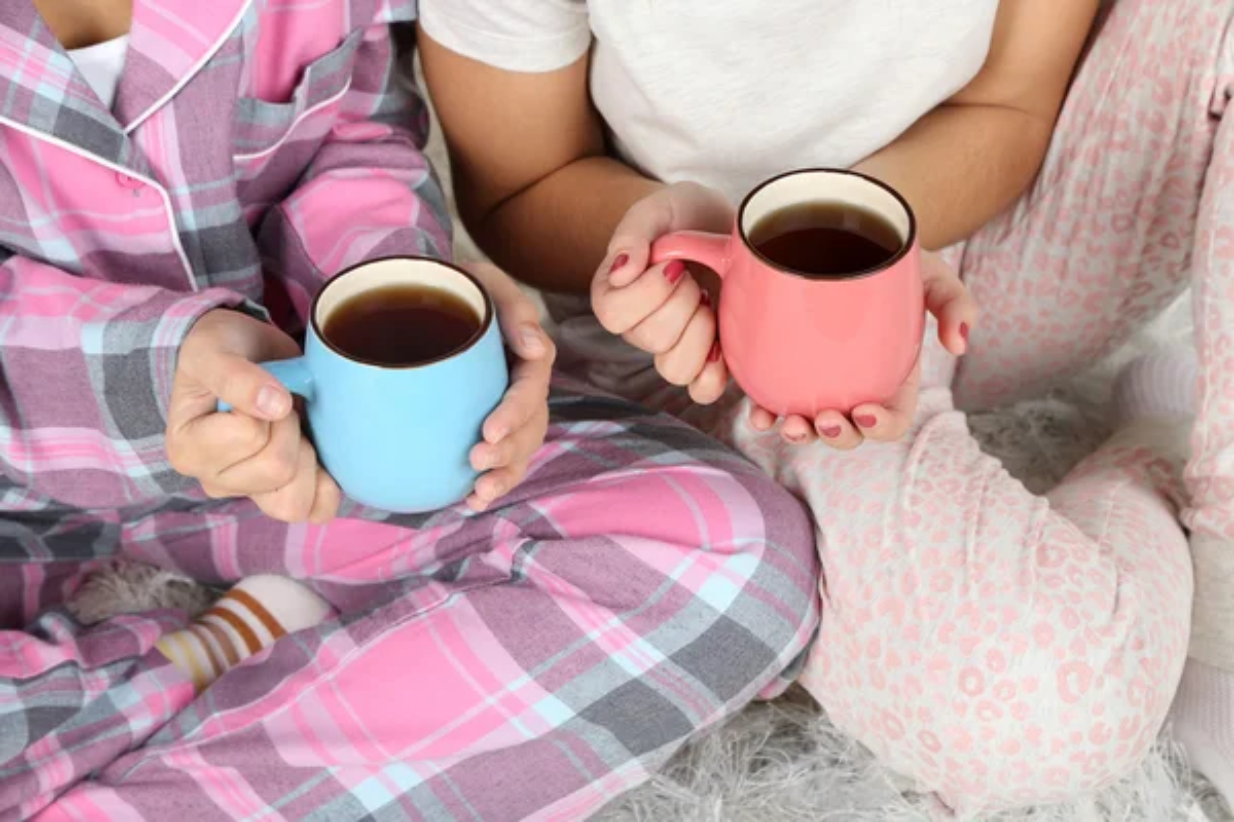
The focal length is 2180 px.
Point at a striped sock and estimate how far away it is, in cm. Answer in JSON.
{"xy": [241, 625], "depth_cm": 119.0}
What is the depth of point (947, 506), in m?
1.124
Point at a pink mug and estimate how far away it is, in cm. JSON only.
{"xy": [813, 311], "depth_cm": 92.8}
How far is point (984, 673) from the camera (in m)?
1.084
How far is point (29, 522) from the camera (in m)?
1.178
